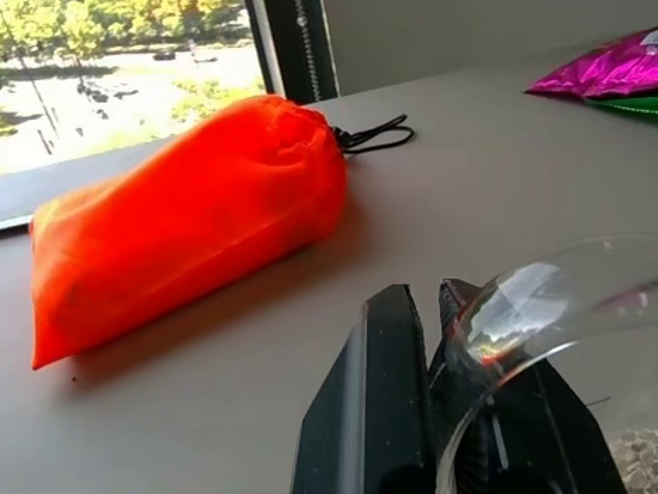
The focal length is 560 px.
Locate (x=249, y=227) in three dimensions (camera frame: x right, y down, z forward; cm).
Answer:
(-3.3, -0.8, 24.4)

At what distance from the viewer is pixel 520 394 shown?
0.217ft

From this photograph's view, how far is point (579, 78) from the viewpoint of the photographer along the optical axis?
0.402m

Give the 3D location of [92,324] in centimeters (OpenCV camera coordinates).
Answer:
(-9.2, 3.0, 22.3)

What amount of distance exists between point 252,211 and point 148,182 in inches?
1.83

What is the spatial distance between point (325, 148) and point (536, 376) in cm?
21.7

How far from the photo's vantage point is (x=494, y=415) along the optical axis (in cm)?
6.3

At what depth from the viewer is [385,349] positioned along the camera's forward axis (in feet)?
0.230

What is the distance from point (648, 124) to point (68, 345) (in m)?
0.343

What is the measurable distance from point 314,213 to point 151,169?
0.074 m

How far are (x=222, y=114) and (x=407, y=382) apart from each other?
0.233 meters

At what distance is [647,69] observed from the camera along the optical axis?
35.4cm

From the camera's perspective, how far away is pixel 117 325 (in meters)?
0.230

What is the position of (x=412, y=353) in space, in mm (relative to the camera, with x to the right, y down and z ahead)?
(11, 13, 70)

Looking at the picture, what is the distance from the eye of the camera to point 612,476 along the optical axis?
5.8 centimetres

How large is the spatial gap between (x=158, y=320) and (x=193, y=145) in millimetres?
79

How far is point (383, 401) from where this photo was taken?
0.063 metres

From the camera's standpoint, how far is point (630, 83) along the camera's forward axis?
361mm
